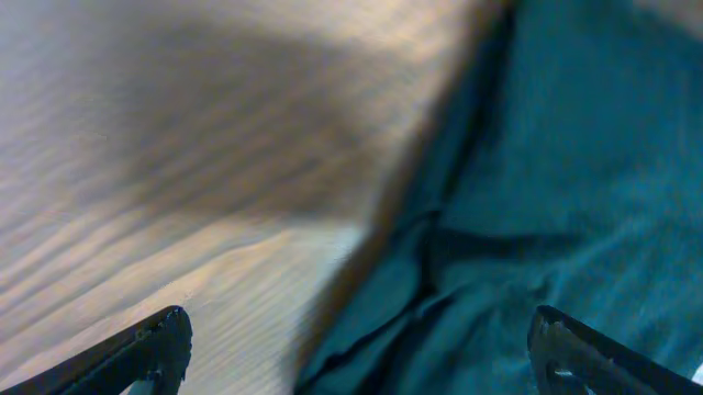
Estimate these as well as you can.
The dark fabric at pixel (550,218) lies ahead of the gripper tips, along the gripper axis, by 7.7 cm.
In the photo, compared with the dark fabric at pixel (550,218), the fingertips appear lower.
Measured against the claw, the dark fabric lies right.
